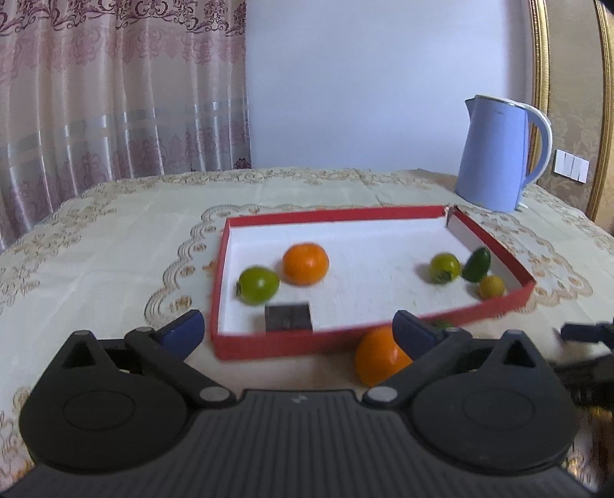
| the spot at (395,31) distance to camera | 833 mm. |
| the spot at (321,292) camera range | 266 mm. |
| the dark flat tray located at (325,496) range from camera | Not in the image. |
